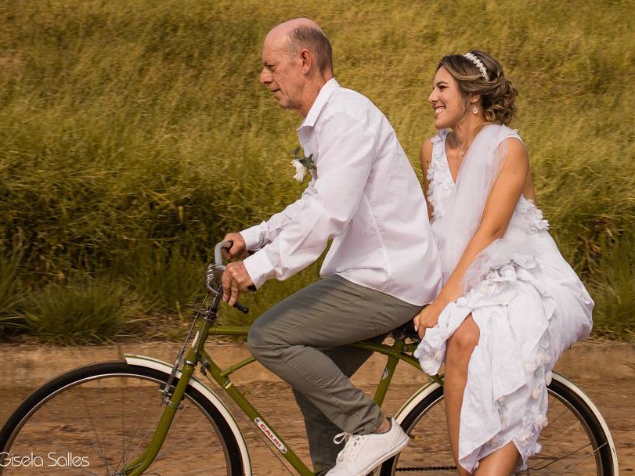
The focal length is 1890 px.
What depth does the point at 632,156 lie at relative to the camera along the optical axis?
15151 mm

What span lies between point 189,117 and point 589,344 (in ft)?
24.6

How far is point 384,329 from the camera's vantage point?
6.49 m

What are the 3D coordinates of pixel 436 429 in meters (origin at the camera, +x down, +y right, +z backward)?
(0.77, 0.48, -7.56)

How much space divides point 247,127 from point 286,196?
192 inches

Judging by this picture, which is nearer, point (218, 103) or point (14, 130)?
point (14, 130)

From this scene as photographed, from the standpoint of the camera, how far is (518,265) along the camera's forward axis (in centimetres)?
655

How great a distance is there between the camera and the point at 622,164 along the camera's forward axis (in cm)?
1420

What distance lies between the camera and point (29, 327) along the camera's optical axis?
35.6 ft

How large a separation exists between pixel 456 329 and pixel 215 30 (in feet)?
53.1

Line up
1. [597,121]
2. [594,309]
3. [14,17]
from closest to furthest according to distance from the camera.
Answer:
1. [594,309]
2. [597,121]
3. [14,17]

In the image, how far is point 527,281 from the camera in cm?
650

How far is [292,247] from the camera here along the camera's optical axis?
5895 millimetres

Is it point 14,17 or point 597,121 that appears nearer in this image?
point 597,121

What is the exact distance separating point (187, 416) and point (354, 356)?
69 cm

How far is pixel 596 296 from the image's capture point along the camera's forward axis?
11.7 m

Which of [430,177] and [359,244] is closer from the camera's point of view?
[359,244]

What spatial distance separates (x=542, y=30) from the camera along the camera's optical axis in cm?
2281

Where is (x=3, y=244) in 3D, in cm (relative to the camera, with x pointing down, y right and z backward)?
(4, -196, -1182)

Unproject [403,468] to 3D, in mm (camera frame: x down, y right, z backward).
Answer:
(853, 319, -6984)

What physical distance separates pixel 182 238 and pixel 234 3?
12.1 metres

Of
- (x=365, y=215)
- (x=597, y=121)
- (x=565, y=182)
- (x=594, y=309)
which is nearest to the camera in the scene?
(x=365, y=215)

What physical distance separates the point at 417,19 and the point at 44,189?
12005 millimetres
